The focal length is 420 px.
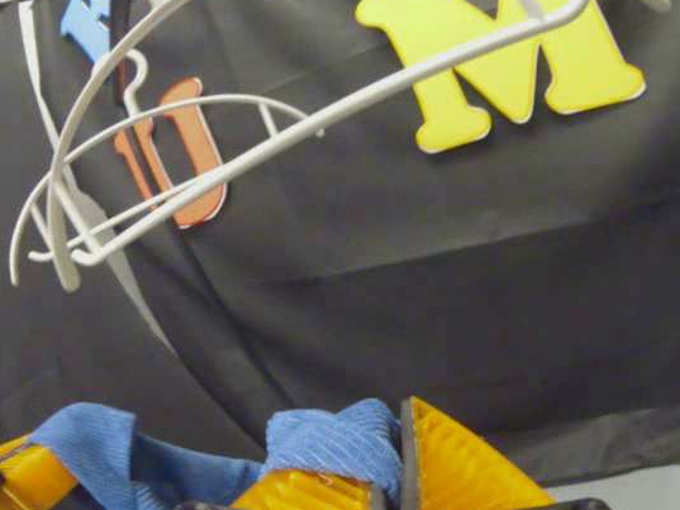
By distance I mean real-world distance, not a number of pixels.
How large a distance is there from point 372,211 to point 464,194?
152 mm

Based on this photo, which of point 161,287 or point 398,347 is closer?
point 398,347

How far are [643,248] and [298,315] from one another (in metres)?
0.658

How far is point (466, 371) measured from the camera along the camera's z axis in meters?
0.746

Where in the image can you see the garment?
(322,437)

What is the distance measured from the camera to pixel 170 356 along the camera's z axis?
0.923m

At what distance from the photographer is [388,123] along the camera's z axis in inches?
22.93

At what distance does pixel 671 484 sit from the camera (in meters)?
0.689

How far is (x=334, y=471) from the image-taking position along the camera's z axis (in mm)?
95

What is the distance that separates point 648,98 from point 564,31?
16.3 cm

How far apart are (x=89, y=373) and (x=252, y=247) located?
1.828 ft

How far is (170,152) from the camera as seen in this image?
76.1 cm

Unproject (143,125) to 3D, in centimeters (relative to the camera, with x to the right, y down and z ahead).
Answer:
(-42.8, -30.5, 75.4)

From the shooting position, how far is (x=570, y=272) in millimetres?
585

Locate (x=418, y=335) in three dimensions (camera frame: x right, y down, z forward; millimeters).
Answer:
(145, 174, 734)

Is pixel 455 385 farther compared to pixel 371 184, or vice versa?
pixel 455 385

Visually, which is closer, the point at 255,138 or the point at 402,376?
the point at 255,138

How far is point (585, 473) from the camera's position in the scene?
0.872m
